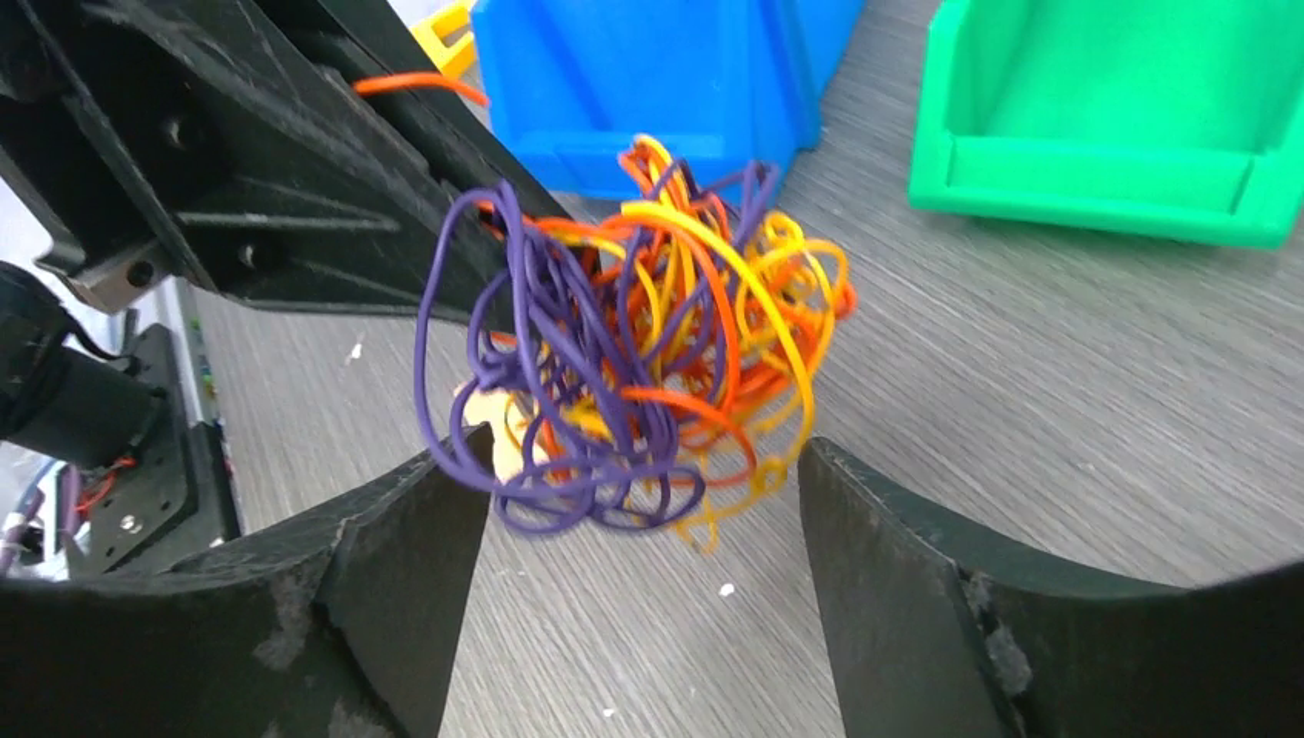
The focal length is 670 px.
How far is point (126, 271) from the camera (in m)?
0.140
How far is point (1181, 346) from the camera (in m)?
0.232
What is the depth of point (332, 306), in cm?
15.0
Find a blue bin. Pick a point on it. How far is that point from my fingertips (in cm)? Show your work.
Where the fingertips would meet: at (642, 446), depth ≈ 14.9 cm
Blue bin: at (672, 93), depth ≈ 41.0 cm
Ahead = object depth - fingertip depth = 41.0 - 14.9 = 26.1 cm
Right of the fingertips ≈ 1.4 cm
Down from the fingertips ≈ -18.9 cm
Straight-line distance = sqrt(ahead^2 + right^2 + down^2) = sqrt(26.1^2 + 1.4^2 + (-18.9)^2) = 32.3 cm
